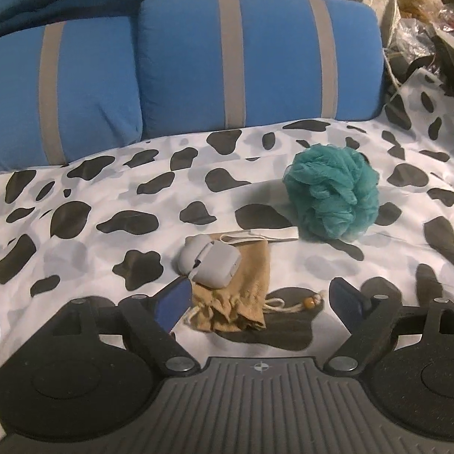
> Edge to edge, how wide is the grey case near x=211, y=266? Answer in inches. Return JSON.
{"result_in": 2.5}
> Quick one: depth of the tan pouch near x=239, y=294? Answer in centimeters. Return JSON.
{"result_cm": 25.8}
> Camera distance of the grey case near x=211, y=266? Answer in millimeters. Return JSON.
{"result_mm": 274}
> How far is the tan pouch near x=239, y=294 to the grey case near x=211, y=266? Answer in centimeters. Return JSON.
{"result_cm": 4.1}
